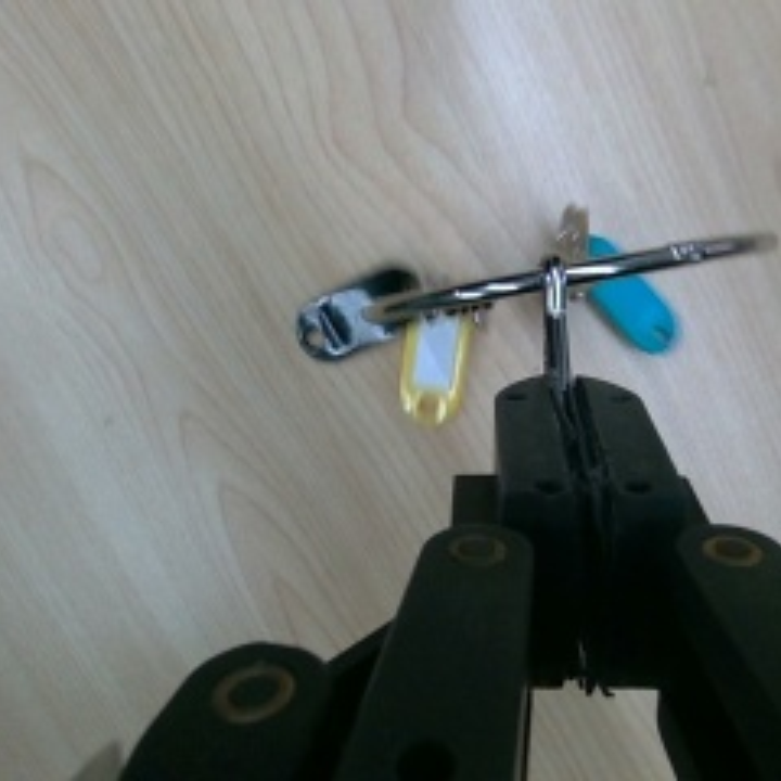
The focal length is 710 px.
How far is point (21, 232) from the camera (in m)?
0.234
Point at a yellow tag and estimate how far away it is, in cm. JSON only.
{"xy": [437, 333], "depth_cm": 23.8}
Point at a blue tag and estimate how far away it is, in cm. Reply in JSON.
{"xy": [632, 307], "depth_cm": 23.8}
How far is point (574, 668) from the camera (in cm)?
8.1
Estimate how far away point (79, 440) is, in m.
0.243
